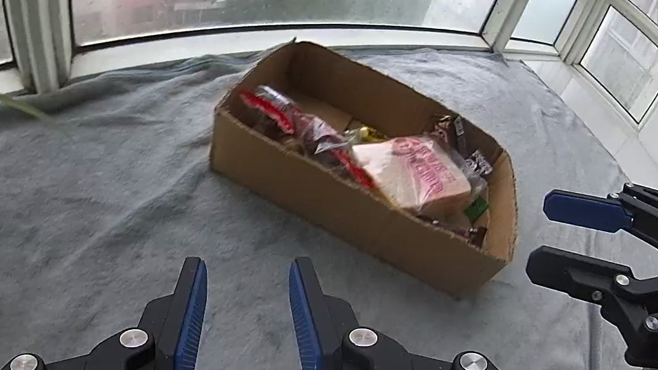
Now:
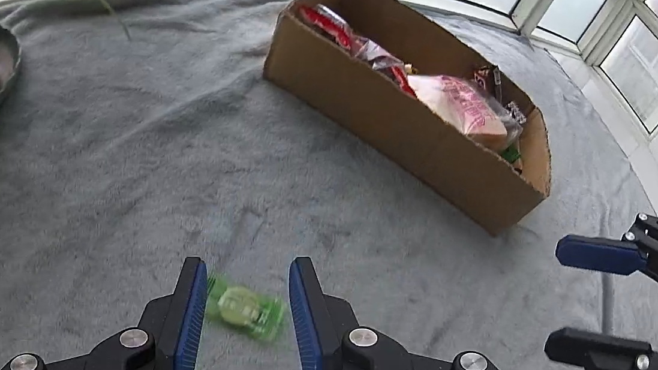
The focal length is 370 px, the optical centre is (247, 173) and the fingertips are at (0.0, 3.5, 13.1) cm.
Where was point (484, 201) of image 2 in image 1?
[444, 270]
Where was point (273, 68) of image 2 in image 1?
[218, 161]
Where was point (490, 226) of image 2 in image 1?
[455, 291]
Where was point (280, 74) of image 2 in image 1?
[224, 167]
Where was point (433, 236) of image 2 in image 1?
[389, 315]
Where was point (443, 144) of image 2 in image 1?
[391, 227]
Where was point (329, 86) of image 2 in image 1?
[271, 179]
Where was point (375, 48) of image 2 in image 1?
[320, 126]
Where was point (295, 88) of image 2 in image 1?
[241, 179]
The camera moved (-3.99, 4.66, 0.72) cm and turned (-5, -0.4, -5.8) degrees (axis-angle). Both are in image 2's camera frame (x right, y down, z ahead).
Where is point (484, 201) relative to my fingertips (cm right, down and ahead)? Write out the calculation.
Match in image 1: (444, 270)
Lens distortion: too large to triangulate
Estimated depth ≈ 24.1 cm
Right of the camera ≈ 18.3 cm
Down from the camera ≈ 2.1 cm
From the fingertips = (right, down, depth) − fingertips = (18.3, 2.1, 24.1) − (0.0, 3.5, 13.1) = (18.3, -1.4, 11.0) cm
Between the fingers? no
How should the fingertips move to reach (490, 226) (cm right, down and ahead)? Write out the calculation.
Match in image 1: (455, 291)
Lens distortion: too large to triangulate
Estimated depth ≈ 25.2 cm
Right of the camera ≈ 19.9 cm
Down from the camera ≈ 4.4 cm
From the fingertips = (right, down, depth) − fingertips = (19.9, 4.4, 25.2) − (0.0, 3.5, 13.1) = (19.9, 0.9, 12.1) cm
Between the fingers? no
